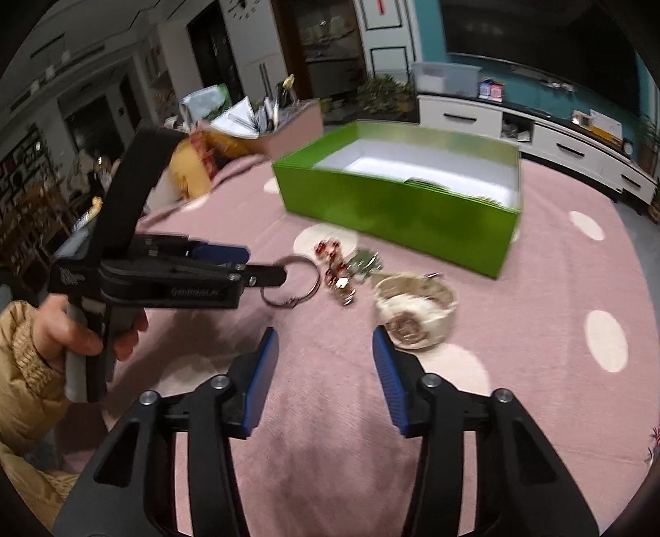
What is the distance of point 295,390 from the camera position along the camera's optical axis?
0.17 m

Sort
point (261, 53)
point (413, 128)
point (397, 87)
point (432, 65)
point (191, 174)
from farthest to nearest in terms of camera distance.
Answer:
point (261, 53), point (397, 87), point (432, 65), point (191, 174), point (413, 128)

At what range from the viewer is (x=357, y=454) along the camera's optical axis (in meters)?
0.13

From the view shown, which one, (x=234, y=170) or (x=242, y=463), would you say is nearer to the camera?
(x=242, y=463)

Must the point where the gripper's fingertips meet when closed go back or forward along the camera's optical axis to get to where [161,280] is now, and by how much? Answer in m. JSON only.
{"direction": "back", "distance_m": 0.018}

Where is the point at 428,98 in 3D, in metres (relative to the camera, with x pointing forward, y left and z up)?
(1.356, -0.700, 1.167)

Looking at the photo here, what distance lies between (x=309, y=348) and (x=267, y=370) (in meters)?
0.10

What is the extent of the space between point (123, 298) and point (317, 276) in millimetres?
175

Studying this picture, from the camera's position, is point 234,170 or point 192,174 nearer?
point 192,174

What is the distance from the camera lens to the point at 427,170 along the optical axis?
0.36 metres

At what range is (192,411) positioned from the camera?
6.1 centimetres

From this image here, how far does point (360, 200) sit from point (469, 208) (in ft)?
0.35

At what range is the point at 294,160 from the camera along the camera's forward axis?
319 mm

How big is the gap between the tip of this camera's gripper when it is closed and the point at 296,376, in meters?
0.07

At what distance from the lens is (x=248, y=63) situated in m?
2.18

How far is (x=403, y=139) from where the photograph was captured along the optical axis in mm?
361

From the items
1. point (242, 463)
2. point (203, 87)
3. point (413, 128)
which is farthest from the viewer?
point (203, 87)

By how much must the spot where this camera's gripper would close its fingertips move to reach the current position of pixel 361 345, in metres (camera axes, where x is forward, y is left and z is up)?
(0.057, -0.026, -0.022)

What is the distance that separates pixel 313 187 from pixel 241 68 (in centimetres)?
326.8

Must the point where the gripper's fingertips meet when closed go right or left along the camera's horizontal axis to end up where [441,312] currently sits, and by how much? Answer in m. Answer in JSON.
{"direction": "right", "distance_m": 0.074}

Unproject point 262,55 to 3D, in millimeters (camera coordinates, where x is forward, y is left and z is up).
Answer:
(2035, 719, 2373)

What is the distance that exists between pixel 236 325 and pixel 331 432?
0.13m

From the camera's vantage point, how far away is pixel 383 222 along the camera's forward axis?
0.810ft

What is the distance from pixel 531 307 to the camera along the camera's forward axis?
170 millimetres

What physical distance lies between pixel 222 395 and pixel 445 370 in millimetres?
149

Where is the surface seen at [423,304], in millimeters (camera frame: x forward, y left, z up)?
(154, -62, -23)

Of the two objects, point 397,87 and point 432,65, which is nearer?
point 432,65
